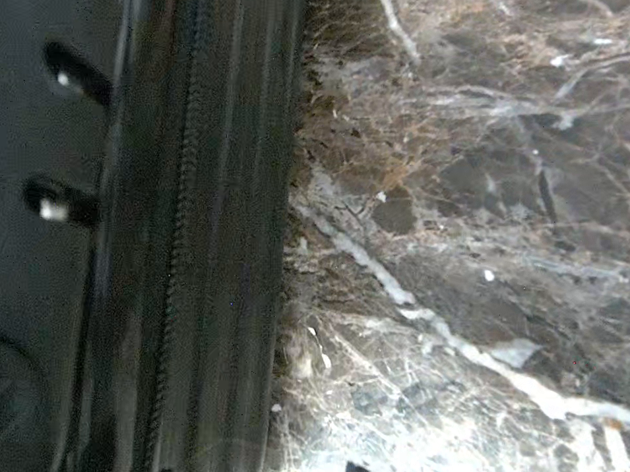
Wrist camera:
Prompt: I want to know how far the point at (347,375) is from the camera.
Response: Around 0.175 m.

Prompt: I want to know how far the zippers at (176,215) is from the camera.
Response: Around 0.102 m.

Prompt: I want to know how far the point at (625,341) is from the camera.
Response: Around 0.147 m.

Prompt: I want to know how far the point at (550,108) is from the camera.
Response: Around 0.163 m.

